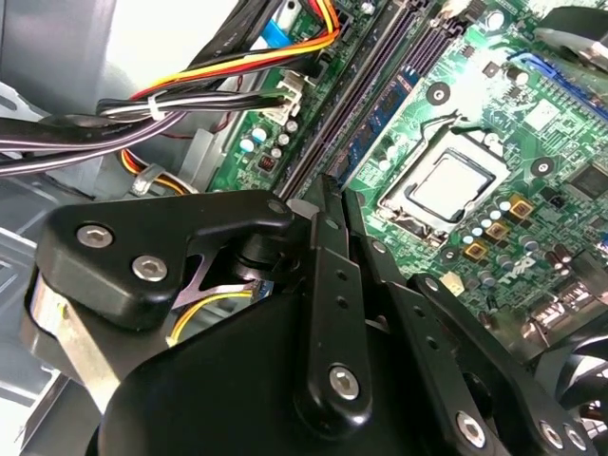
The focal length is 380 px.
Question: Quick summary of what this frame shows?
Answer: A black robotic gripper is positioned over the inside of an open computer case, with a green circuit board and bundled cables in view.

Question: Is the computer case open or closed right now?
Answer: Open.

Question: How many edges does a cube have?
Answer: A cube has 12 edges.

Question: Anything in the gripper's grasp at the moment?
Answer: I can't tell, since the fingertips are bunched together and I don't see a clear object between them.

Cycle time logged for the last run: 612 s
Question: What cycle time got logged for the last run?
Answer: The last run's cycle time was logged as 612 s.

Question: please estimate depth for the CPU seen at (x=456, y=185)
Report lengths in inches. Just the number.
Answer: 8

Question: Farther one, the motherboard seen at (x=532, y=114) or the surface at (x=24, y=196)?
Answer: surface at (x=24, y=196)

